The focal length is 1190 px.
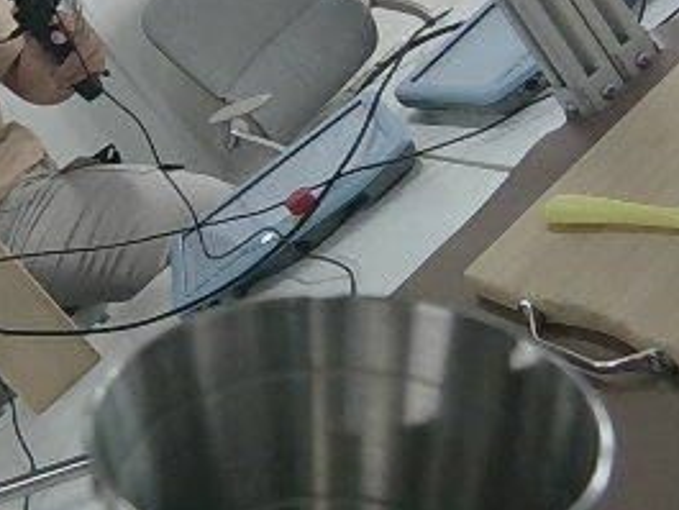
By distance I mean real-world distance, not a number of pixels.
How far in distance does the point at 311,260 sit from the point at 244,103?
1.229 meters

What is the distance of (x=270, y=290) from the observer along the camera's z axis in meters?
1.171

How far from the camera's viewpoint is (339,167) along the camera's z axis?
122.9 centimetres

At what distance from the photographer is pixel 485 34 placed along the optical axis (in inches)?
50.68

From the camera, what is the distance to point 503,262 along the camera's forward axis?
674mm

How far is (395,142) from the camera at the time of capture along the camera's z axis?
1.195 metres

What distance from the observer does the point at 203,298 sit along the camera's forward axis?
1.190 meters

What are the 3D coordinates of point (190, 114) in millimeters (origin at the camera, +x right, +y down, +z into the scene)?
(-342, -324, 2715)

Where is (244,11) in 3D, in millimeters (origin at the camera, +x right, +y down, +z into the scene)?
(-205, -530, 2560)

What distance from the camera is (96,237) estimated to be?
1554mm

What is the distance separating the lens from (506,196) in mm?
764

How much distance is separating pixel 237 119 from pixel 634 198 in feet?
5.811

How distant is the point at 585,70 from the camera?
0.773 m

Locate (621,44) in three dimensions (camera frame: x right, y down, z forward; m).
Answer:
(0.180, -0.135, 0.772)

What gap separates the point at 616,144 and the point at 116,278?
3.172 feet
